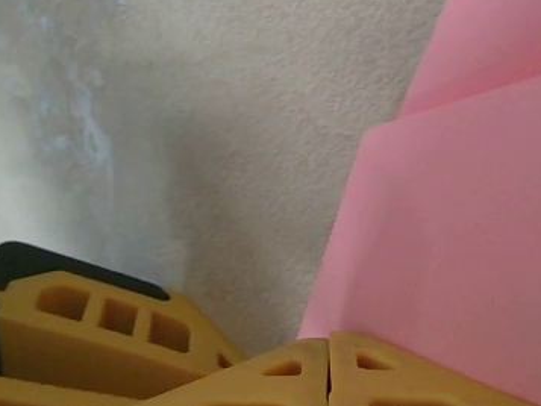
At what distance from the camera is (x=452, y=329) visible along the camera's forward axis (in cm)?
8.1

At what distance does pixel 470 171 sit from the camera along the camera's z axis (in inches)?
2.98

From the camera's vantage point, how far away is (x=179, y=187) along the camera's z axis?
0.135 metres

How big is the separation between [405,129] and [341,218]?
0.022m

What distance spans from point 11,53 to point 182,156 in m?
0.079

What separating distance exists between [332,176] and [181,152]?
0.139ft

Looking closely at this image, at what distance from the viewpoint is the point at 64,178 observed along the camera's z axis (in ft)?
0.582

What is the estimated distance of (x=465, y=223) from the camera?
0.078 meters

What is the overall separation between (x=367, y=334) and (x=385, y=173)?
0.026 meters

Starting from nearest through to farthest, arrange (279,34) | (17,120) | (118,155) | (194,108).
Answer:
(279,34), (194,108), (118,155), (17,120)

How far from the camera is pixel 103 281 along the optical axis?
0.468ft

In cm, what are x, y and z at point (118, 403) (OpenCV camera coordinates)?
(-2.7, 3.6, 11.3)

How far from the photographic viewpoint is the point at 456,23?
7.3 centimetres

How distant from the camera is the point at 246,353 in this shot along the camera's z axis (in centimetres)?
13.9

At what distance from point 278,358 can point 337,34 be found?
0.048 meters

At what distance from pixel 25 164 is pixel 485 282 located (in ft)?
0.527

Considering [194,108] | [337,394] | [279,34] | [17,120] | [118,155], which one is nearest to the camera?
[337,394]

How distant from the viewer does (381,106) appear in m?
0.087

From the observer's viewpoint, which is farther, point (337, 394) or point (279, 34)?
point (279, 34)

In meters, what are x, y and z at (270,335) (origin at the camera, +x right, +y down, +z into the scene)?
(0.000, 0.028, 0.129)

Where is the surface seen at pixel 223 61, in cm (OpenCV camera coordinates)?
(-0.9, -2.6, 10.9)

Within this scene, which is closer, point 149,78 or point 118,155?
point 149,78
